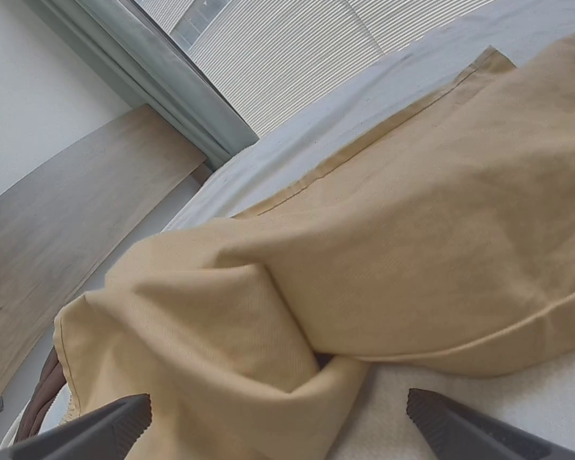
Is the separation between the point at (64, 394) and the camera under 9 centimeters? no
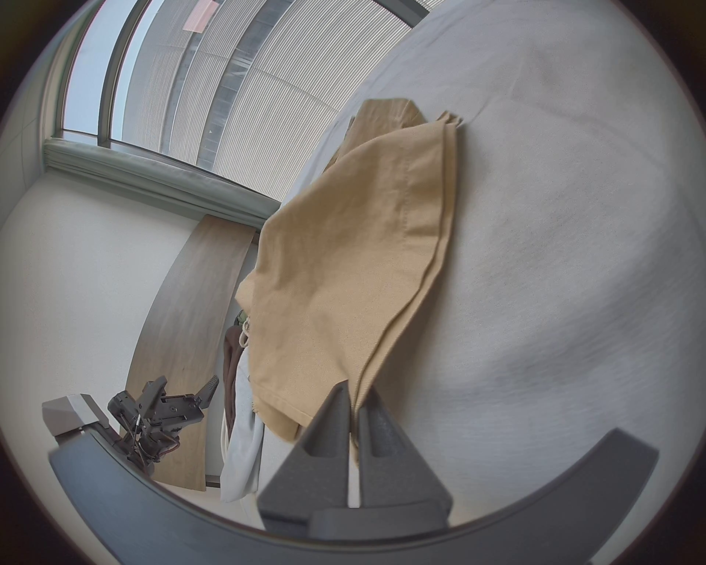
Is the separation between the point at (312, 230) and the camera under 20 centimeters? yes
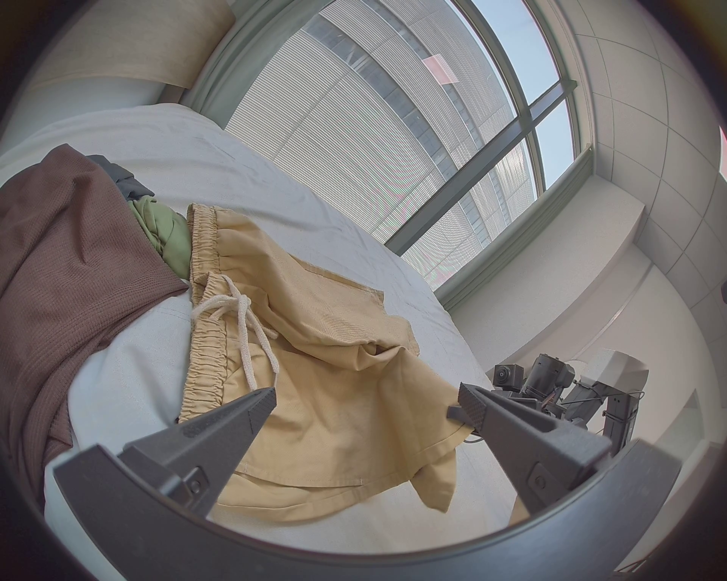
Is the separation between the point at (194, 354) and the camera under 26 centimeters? yes
